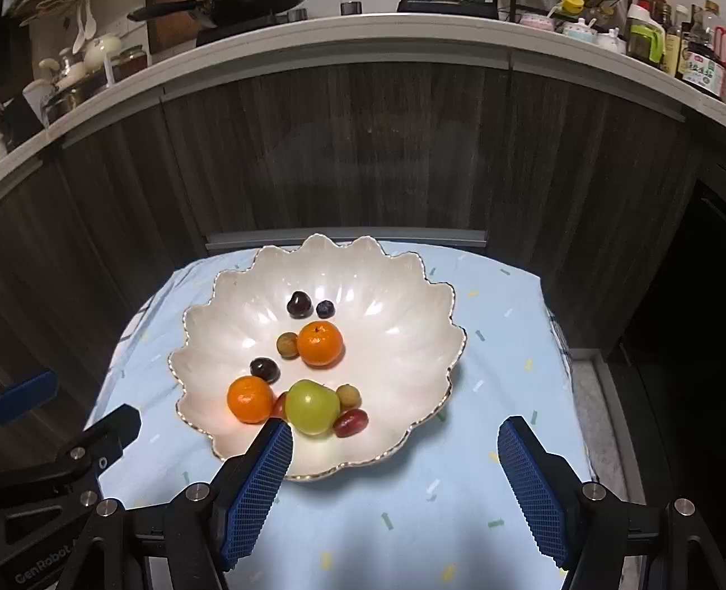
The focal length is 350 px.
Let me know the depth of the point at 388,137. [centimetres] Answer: 52.5
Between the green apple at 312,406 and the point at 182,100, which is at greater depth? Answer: point at 182,100
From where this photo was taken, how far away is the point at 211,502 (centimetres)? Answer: 6.7
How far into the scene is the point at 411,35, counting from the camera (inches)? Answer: 15.2
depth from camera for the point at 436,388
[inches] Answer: 10.9
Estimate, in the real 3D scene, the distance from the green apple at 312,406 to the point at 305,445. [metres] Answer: 0.045
